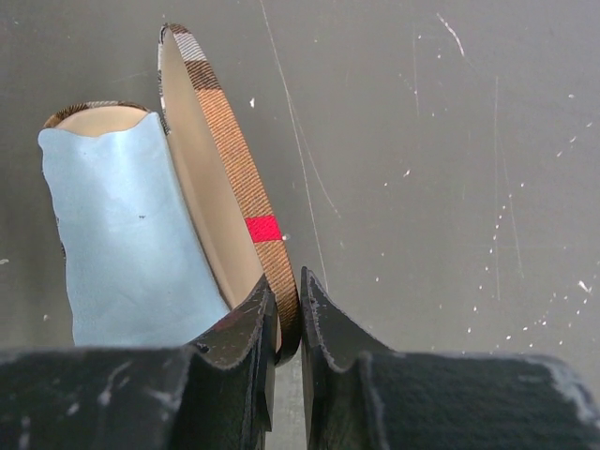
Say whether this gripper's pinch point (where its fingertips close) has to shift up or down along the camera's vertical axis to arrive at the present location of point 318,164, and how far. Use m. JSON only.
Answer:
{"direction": "up", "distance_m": 0.061}

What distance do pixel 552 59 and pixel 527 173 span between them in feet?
0.400

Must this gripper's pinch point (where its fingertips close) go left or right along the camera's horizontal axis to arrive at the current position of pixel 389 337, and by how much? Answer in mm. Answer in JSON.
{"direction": "right", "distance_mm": 58}

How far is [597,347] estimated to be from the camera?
0.262 meters

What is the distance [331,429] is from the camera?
6.0 centimetres

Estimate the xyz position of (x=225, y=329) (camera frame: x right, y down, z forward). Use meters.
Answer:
(-0.018, 0.024, 0.088)

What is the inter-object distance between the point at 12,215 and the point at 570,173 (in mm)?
383

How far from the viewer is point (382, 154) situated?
0.252m

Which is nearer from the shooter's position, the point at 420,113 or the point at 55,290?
the point at 55,290

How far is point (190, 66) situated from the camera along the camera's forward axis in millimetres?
147

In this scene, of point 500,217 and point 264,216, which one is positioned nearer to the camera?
point 264,216

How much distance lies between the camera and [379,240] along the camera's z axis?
0.237 meters

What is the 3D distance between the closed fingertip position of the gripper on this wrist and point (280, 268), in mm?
28

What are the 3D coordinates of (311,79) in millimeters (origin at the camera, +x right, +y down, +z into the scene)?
(8, -102, 250)

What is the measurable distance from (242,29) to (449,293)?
8.80 inches

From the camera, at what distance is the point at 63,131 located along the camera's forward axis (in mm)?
196

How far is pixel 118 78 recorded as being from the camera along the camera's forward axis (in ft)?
0.707

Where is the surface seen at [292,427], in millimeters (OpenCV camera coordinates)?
(-4, 109, 198)

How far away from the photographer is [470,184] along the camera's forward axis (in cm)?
26.5

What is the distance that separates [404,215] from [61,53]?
0.230 meters

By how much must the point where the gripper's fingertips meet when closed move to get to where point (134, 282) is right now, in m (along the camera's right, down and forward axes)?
(-0.076, 0.006, 0.026)

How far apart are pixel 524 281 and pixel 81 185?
0.288 meters

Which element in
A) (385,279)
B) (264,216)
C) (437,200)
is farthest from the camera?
(437,200)

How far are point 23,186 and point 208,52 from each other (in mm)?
132

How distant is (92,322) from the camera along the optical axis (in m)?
0.166

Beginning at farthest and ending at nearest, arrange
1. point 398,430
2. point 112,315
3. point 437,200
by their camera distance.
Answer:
point 437,200 > point 112,315 > point 398,430

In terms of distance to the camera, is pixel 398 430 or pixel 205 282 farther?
pixel 205 282
